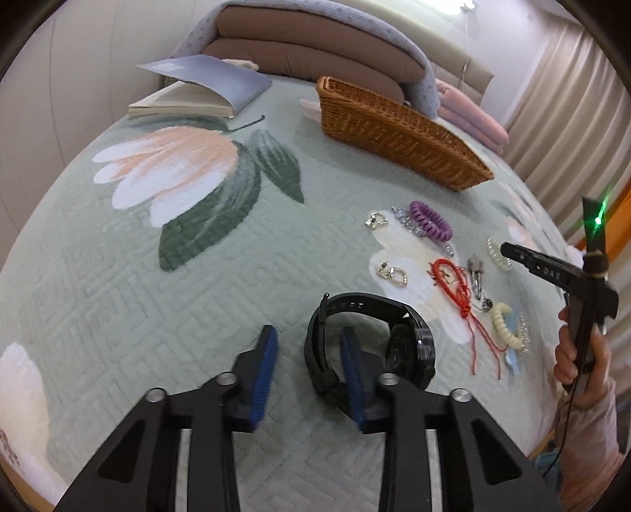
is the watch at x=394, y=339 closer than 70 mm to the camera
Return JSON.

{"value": false}

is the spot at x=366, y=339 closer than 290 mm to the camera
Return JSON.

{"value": true}

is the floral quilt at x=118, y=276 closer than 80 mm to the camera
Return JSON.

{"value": false}

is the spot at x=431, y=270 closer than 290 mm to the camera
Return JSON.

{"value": true}

